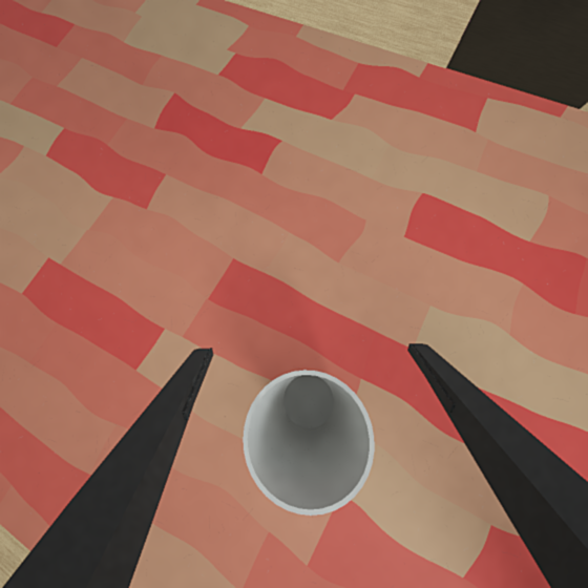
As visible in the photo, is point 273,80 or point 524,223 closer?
point 524,223

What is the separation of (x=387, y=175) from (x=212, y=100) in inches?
11.41

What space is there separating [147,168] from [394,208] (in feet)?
1.157

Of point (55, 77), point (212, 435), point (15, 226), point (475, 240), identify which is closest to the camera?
point (212, 435)

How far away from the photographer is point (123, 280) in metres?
0.303

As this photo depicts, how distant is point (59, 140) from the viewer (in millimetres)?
358

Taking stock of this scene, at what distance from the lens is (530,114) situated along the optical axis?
1.020 ft

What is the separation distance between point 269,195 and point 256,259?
9.2cm

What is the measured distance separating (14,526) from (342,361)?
1.326ft

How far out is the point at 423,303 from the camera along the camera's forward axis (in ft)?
0.888

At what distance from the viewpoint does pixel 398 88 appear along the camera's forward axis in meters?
0.334

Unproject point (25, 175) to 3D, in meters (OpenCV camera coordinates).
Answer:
(-0.406, -0.179, 0.349)

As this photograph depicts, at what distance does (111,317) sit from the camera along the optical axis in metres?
0.294

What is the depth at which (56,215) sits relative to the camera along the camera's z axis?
1.085 ft

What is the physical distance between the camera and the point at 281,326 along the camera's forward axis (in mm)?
277

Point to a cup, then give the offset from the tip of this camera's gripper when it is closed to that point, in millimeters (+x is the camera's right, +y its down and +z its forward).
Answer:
[309,442], offset (7, 118, 116)

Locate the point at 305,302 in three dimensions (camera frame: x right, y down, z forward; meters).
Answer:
(0.013, 0.011, 0.281)

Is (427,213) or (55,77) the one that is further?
(55,77)
